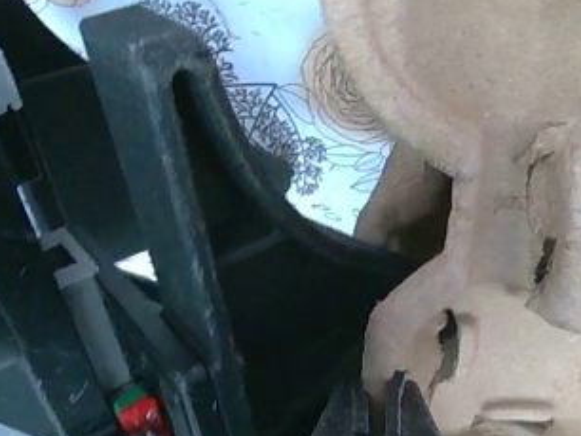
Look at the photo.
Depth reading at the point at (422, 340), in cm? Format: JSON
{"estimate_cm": 13.6}
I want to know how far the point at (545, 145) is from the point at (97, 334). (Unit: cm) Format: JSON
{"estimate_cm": 9.1}
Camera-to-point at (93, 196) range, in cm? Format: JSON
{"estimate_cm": 22.8}
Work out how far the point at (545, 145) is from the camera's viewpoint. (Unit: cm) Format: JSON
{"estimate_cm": 11.6}
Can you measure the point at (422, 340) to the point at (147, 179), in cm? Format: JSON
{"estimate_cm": 5.8}
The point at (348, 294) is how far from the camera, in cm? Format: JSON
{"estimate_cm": 14.7}
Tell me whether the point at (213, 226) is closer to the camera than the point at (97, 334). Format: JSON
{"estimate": true}
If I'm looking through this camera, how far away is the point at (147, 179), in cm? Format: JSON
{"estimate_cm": 11.1}
